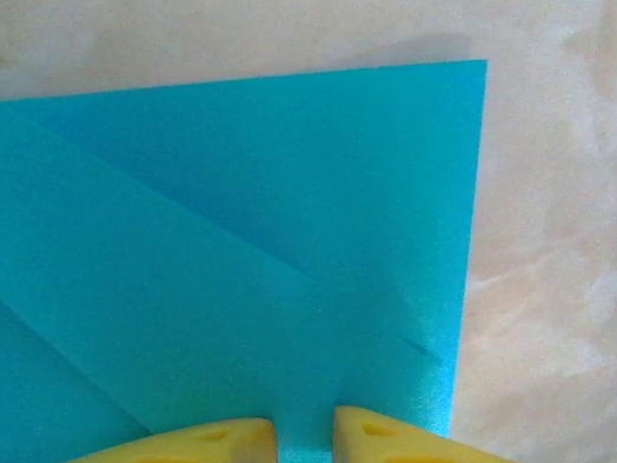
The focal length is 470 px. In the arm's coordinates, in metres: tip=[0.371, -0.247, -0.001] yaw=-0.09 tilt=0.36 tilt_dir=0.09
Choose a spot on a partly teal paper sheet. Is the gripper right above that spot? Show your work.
Partly teal paper sheet: pixel (229, 249)
Where the gripper would land: (289, 427)
Gap right in the image ≈ -0.010 m
Gap up in the image ≈ 0.039 m
Image right, in the arm's axes = (cos(yaw), sin(yaw)) = (cos(-0.09), sin(-0.09)) = (0.996, -0.090)
Image up, in the arm's axes = (-sin(yaw), cos(yaw)) = (0.090, 0.996)
Move = gap right * image right + gap up * image up = -0.010 * (0.996, -0.090) + 0.039 * (0.090, 0.996) = (-0.006, 0.040) m
Goal = tip + move = (0.371, -0.247) + (-0.006, 0.040) = (0.365, -0.207) m
Distance to move = sqrt((-0.006)^2 + 0.040^2) = 0.040 m
Lined up (within 0.02 m)? 0.040 >= 0.02, so no
